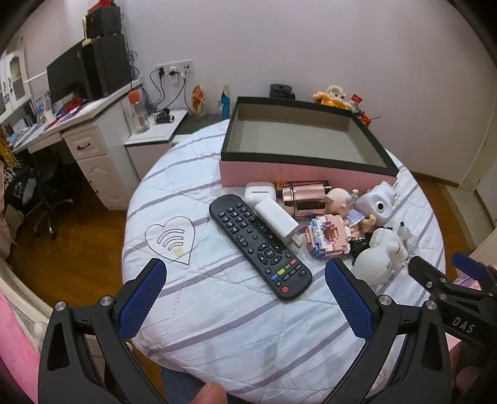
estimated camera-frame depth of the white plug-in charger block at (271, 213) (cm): 20.4
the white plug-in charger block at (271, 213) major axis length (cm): 6.6
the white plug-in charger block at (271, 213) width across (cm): 2.4
